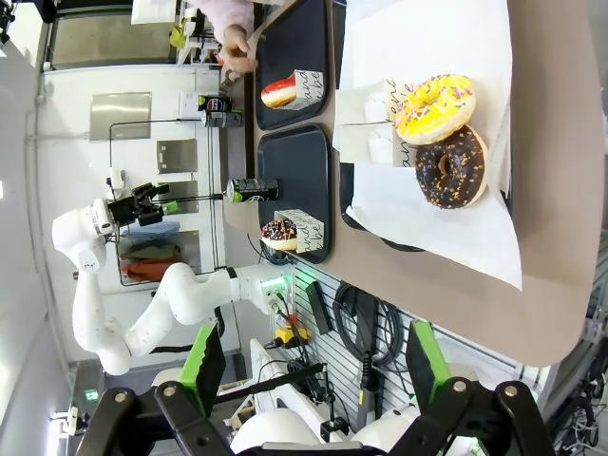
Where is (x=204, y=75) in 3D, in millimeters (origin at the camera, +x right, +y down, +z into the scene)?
(-1347, -2148, 4171)

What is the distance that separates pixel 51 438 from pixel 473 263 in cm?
475.9

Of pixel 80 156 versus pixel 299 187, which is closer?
pixel 299 187

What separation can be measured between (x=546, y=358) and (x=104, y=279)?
488.5cm

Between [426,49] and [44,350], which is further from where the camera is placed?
[44,350]

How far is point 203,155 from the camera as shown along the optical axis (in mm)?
4392

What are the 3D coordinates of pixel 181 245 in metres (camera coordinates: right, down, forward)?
(-1.674, 0.147, 4.494)

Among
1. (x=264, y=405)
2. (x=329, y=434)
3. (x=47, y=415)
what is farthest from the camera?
(x=47, y=415)

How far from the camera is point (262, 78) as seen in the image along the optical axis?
805 millimetres

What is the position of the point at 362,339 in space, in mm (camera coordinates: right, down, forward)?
(139, 253, 797)

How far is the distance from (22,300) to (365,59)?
4346 millimetres

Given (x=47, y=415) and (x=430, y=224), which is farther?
(x=47, y=415)

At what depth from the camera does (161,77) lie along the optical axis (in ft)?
12.91

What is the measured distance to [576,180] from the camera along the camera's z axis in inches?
9.27

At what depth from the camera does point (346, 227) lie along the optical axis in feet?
1.88

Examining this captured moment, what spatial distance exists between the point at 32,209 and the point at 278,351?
13.329ft

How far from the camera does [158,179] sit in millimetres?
4190

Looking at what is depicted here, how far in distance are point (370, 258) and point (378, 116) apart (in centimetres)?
21.9

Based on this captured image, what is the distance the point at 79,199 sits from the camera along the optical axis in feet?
12.43

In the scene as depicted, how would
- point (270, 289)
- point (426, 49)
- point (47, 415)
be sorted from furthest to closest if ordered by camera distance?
point (47, 415), point (270, 289), point (426, 49)

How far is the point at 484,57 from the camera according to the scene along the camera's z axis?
0.27 m

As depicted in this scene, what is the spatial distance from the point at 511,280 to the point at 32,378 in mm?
4574

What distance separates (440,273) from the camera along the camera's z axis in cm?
40.1
